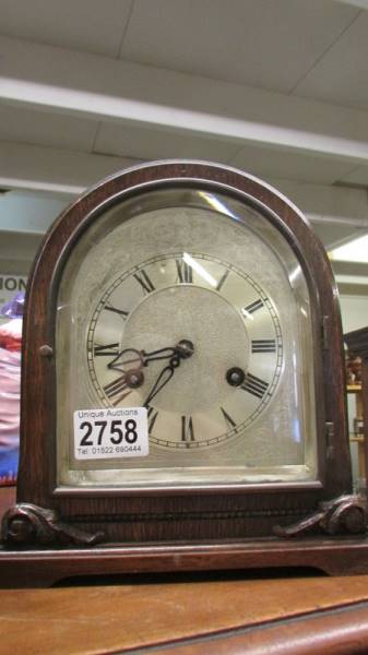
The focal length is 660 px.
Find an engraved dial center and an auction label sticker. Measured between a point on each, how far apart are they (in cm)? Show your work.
Engraved dial center: pixel (188, 330), depth ~ 48.4 cm
Auction label sticker: pixel (110, 433), depth ~ 45.5 cm
Difference in the image plane ~ 8.9 cm
Depth difference = 48.4 - 45.5 = 2.9 cm
Distance = sqrt(difference in the image plane**2 + depth difference**2) = sqrt(8.9**2 + 2.9**2) = 9.4 cm
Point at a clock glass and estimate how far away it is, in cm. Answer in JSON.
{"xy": [187, 344], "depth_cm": 47.9}
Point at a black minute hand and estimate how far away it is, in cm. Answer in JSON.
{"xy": [170, 367], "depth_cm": 47.8}
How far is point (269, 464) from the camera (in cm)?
47.7
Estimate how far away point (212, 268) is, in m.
0.499
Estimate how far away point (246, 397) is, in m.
0.483
